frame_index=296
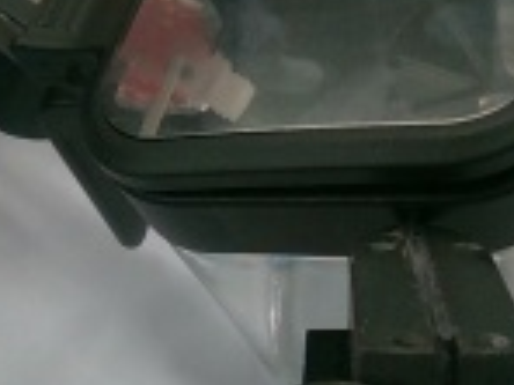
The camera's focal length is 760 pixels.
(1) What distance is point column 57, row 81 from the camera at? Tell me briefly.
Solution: 6.2 inches.
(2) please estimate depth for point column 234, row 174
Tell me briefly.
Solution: Roughly 3.9 inches.
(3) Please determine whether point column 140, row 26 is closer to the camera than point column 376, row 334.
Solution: no
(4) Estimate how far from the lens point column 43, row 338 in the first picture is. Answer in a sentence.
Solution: I'd say 8.2 inches.
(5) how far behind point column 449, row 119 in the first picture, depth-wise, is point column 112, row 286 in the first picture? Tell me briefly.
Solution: Roughly 4.5 inches farther from the camera.
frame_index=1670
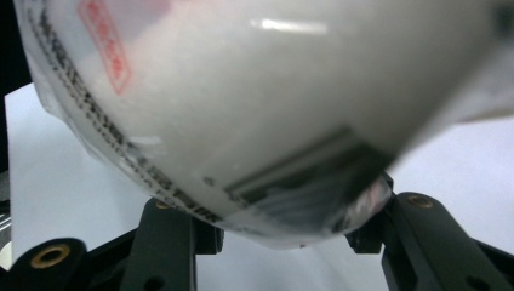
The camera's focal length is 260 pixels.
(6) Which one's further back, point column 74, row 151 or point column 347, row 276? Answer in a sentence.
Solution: Point column 74, row 151 lies farther out.
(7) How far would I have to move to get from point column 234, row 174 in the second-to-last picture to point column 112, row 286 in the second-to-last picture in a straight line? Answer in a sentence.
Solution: It comes to 4.7 inches.
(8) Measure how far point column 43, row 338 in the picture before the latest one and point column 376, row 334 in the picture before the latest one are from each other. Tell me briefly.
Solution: approx 5.9 inches
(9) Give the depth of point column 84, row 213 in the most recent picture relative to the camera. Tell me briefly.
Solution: Roughly 7.0 inches.
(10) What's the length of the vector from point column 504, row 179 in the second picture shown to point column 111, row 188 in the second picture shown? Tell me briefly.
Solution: roughly 9.4 inches
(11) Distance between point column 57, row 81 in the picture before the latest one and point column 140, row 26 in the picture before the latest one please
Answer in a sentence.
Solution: My estimate is 1.5 inches.
